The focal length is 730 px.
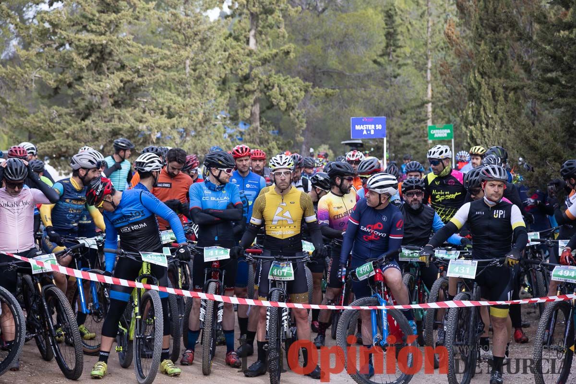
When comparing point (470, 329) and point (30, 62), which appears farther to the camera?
point (30, 62)

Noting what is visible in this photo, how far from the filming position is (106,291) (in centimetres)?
929

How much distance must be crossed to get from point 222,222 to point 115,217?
141cm

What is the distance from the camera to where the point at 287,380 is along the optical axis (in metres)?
7.94

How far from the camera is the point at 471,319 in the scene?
24.3 feet

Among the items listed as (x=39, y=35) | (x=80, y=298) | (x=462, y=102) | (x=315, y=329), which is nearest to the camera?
(x=80, y=298)

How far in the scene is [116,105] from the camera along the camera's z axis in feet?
104

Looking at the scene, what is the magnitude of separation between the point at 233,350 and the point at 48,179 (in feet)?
16.9

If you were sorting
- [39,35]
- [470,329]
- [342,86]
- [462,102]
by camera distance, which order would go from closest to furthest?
[470,329]
[39,35]
[462,102]
[342,86]

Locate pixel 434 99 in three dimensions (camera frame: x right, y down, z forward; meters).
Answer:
(9.84, -6.25, 49.34)

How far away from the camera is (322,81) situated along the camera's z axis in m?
53.9

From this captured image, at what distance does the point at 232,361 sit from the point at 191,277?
8.01 ft

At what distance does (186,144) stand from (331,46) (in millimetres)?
21429

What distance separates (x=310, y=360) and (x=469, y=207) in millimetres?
2440

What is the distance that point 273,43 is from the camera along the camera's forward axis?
51.7 metres

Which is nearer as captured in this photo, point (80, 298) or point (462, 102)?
point (80, 298)

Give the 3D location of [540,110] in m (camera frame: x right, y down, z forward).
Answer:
(5.65, -1.83, 16.41)

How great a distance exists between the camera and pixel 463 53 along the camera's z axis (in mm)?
33094

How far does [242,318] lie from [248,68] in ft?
108

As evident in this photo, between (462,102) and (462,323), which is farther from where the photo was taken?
(462,102)

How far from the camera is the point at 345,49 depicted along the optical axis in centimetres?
5462

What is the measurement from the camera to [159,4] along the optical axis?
56.4 meters

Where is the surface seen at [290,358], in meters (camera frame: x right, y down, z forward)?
(0.03, 1.89, 8.32)
